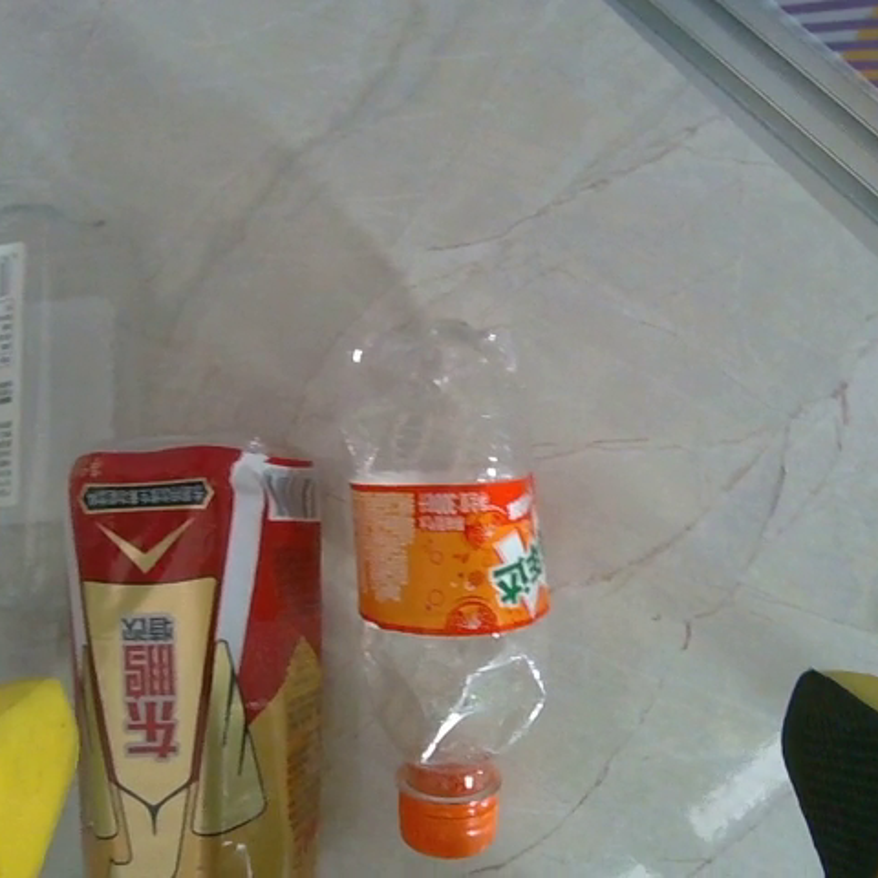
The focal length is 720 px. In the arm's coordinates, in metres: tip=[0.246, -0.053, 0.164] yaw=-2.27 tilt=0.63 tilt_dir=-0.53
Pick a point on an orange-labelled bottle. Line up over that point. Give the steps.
Orange-labelled bottle: pixel (445, 586)
Spot straight below the gripper: (474, 632)
Offset right in the image: about -0.007 m
Offset up in the image: about 0.012 m
Image right, in the arm's axes = (cos(yaw), sin(yaw)) = (cos(-2.27), sin(-2.27)) = (-0.644, -0.765)
Image up, in the arm's axes = (-sin(yaw), cos(yaw)) = (0.765, -0.644)
Move = offset right * image right + offset up * image up = -0.007 * (-0.644, -0.765) + 0.012 * (0.765, -0.644) = (0.014, -0.002) m
Goal = tip + move = (0.246, -0.053) + (0.014, -0.002) = (0.260, -0.055) m
Length of the move = sqrt(0.014^2 + (-0.002)^2) = 0.014 m
Lined up already (within 0.02 m)? 0.014 < 0.02, so yes
